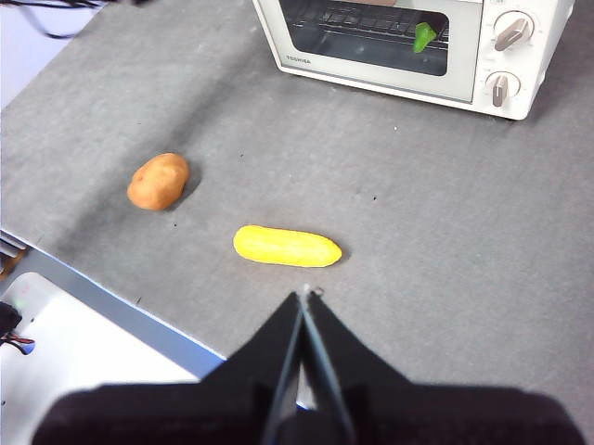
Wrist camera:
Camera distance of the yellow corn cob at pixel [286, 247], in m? 0.488 m, roughly.
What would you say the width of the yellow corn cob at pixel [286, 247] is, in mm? About 42 mm, judging by the image.
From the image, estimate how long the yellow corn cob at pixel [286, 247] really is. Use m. My estimate is 0.134 m.
